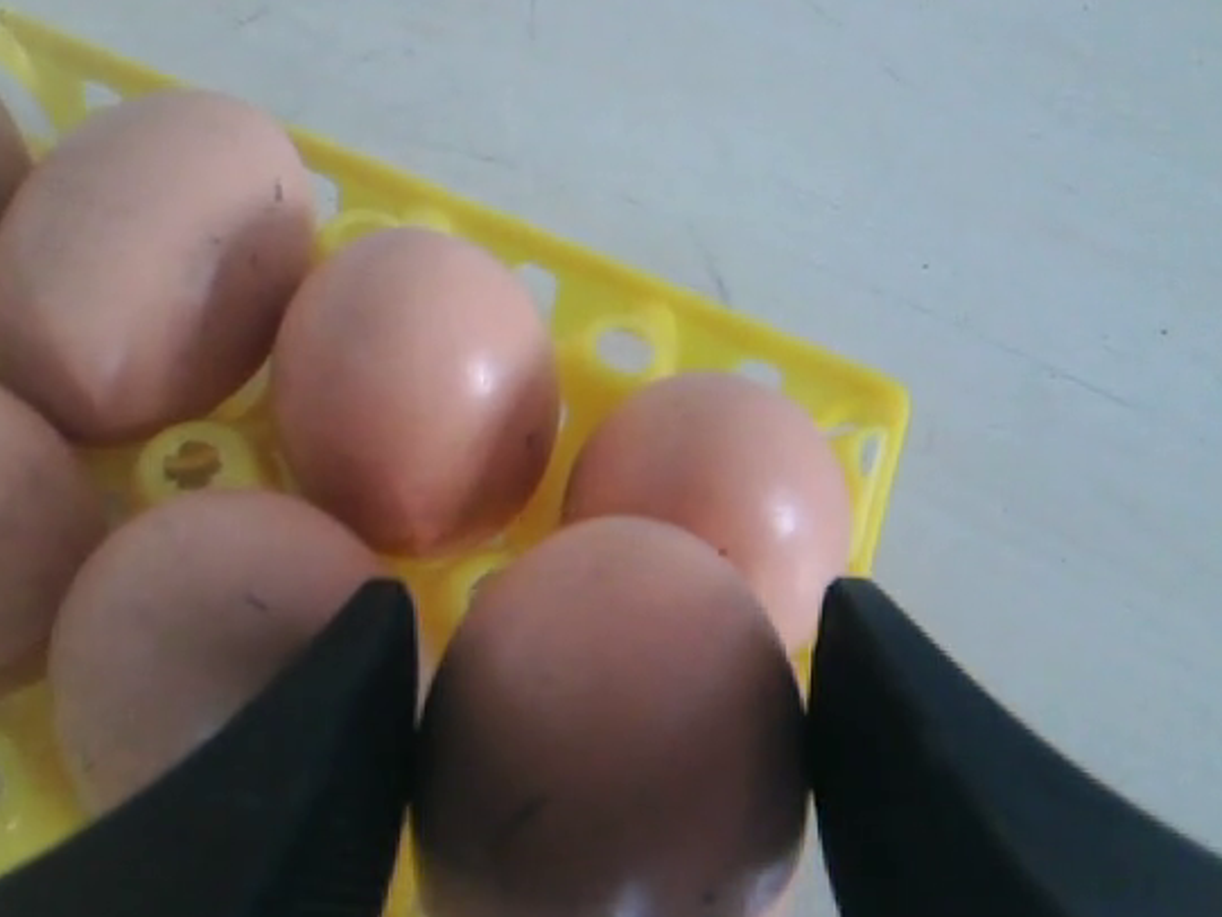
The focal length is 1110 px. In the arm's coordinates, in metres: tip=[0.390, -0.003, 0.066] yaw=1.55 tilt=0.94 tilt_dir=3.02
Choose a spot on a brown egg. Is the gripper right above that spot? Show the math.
Brown egg: at (613, 750)
Where the gripper would land: (619, 656)
Gap right in the image ~ -0.003 m
Gap up in the image ~ -0.013 m
Image right, in the arm's axes = (cos(yaw), sin(yaw)) = (cos(1.55), sin(1.55)) = (0.021, 1.000)
Image up, in the arm's axes = (-sin(yaw), cos(yaw)) = (-1.000, 0.021)
Move = gap right * image right + gap up * image up = -0.003 * (0.021, 1.000) + (-0.013) * (-1.000, 0.021) = (0.013, -0.003) m
Goal = tip + move = (0.390, -0.003) + (0.013, -0.003) = (0.403, -0.006) m
Distance to move = sqrt(0.013**2 + (-0.003)**2) = 0.013 m
Lined up (within 0.02 m)? 0.013 < 0.02, so yes
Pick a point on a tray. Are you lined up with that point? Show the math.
Tray: at (866, 409)
Where the gripper would land: (619, 656)
Gap right in the image ~ 0.057 m
Gap up in the image ~ 0.071 m
Image right, in the arm's axes = (cos(yaw), sin(yaw)) = (cos(1.55), sin(1.55)) = (0.021, 1.000)
Image up, in the arm's axes = (-sin(yaw), cos(yaw)) = (-1.000, 0.021)
Move = gap right * image right + gap up * image up = 0.057 * (0.021, 1.000) + 0.071 * (-1.000, 0.021) = (-0.070, 0.058) m
Goal = tip + move = (0.390, -0.003) + (-0.070, 0.058) = (0.320, 0.055) m
Distance to move = sqrt((-0.070)**2 + 0.058**2) = 0.091 m
Lined up (within 0.02 m)? 0.091 >= 0.02, so no
